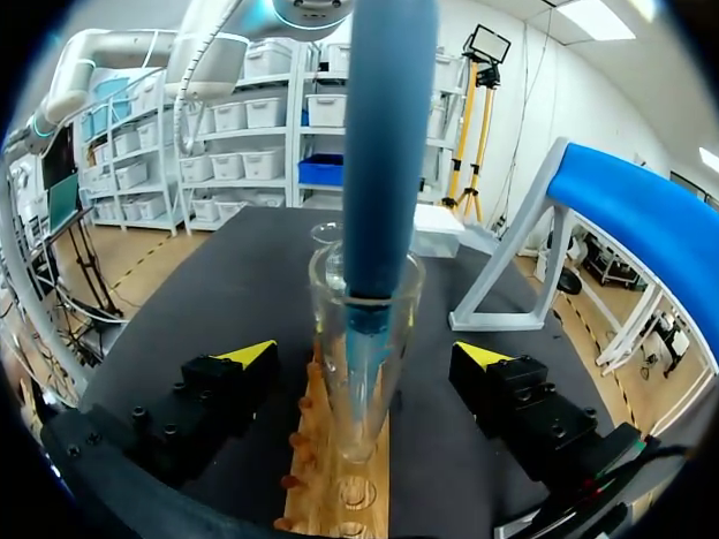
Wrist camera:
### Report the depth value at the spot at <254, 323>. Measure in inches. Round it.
Estimated at 12 in.

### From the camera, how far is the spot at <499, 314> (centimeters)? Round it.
I'd say 31 cm.

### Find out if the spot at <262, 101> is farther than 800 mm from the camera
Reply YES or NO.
YES

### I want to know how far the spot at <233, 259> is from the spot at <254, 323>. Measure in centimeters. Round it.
Approximately 17 cm.

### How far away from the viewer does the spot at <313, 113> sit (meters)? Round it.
Approximately 1.38 m.

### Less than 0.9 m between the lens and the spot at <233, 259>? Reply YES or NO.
YES

